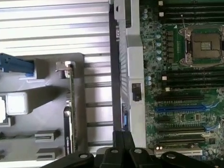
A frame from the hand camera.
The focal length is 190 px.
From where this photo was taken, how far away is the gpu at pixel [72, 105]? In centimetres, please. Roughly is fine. 30 cm
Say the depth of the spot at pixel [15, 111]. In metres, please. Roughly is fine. 0.23 m
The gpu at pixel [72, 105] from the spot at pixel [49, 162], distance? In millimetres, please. 157 mm
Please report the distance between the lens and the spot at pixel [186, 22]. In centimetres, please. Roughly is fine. 35 cm
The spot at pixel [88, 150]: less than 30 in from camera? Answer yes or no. yes
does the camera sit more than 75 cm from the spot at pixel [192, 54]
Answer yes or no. no
